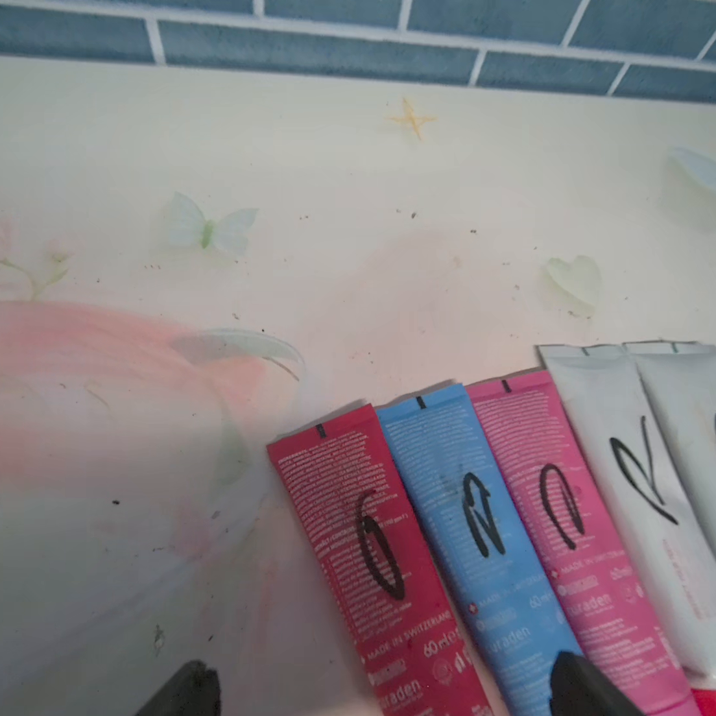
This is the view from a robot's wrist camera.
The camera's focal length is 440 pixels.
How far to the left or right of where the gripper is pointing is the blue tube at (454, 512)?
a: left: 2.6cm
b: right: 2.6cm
b
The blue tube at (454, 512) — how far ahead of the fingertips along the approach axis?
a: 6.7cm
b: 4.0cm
a
